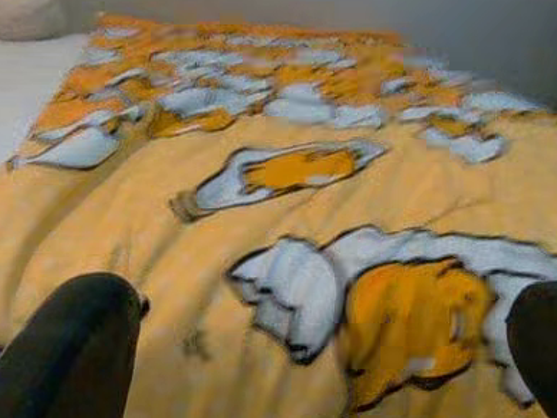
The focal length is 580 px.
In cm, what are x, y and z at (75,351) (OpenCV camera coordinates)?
(-2.6, 1.8, 7.3)

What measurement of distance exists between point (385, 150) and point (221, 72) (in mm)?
458

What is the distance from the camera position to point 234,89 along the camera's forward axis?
3.193ft

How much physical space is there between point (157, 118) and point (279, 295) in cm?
39.0

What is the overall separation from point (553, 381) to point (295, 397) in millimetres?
370

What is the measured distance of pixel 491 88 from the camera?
3.453 ft

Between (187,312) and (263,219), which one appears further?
(263,219)

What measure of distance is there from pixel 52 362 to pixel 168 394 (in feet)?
1.26

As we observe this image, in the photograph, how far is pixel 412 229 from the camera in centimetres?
53.9

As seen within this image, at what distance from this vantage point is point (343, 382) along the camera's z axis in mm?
444

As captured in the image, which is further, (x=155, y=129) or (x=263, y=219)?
(x=155, y=129)

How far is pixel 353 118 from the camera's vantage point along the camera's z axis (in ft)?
2.78

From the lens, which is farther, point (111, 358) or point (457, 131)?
point (457, 131)

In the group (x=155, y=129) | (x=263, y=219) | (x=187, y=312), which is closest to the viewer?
(x=187, y=312)

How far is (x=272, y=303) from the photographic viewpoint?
45.8cm

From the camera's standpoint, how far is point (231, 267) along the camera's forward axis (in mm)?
473

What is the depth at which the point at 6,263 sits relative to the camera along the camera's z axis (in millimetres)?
459

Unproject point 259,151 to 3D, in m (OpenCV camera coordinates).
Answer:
(-0.023, -0.066, 0.695)

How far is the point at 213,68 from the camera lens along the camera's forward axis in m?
1.11

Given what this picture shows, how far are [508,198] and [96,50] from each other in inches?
36.63

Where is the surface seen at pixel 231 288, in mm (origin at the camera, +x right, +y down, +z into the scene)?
(-37, 64, 462)

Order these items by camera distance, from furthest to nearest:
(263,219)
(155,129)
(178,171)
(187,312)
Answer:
(155,129), (178,171), (263,219), (187,312)

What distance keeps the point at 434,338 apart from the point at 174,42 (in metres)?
1.05
